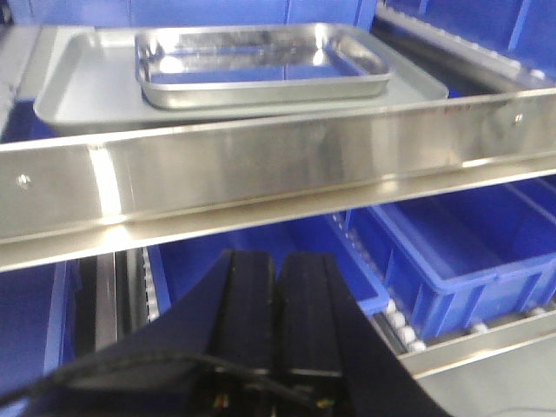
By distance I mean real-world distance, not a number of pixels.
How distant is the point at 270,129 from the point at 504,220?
0.82 meters

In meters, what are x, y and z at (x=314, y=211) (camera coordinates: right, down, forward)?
(0.043, 0.020, 0.389)

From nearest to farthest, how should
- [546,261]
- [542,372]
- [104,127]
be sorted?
[104,127], [546,261], [542,372]

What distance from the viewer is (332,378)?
0.233 ft

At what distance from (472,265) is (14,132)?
905mm

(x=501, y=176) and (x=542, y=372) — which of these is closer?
(x=501, y=176)

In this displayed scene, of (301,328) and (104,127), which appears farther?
(104,127)

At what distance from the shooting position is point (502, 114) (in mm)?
410

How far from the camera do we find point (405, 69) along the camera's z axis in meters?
0.48

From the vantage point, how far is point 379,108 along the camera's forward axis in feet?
1.16

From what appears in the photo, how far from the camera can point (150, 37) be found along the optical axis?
49.4 cm

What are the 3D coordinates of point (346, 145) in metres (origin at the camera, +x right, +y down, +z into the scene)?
(0.066, -0.037, 0.363)

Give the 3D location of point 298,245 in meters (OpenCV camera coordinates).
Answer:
(0.068, 0.125, 0.956)

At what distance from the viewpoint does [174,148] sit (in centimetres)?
31.1

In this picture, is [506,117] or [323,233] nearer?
[506,117]

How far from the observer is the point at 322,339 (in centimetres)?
8.2

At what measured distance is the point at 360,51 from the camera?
505 millimetres

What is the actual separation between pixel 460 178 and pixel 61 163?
0.36 meters

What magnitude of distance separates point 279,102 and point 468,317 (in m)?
0.69

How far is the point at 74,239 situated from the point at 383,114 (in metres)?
0.27

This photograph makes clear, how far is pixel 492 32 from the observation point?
0.64 meters

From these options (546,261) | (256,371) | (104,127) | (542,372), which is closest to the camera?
(256,371)

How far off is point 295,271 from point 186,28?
463 millimetres
